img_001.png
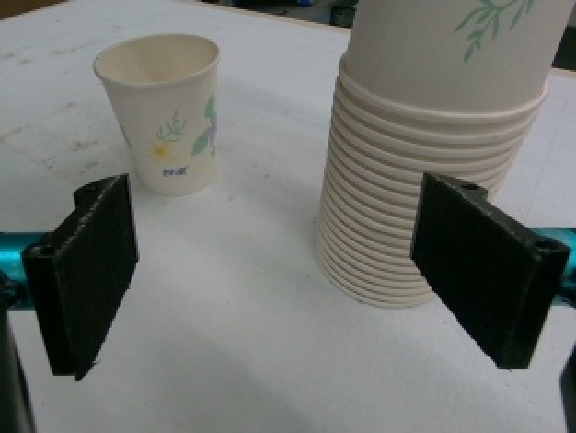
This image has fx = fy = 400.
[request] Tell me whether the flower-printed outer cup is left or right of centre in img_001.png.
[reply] left
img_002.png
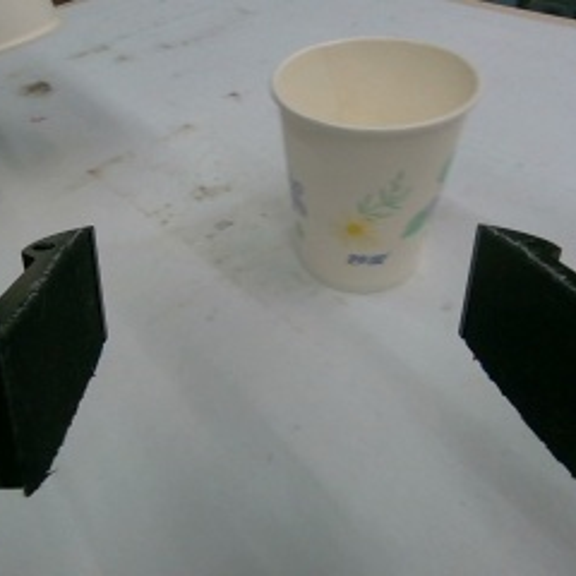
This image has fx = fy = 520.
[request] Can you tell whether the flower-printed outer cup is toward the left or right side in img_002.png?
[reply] right
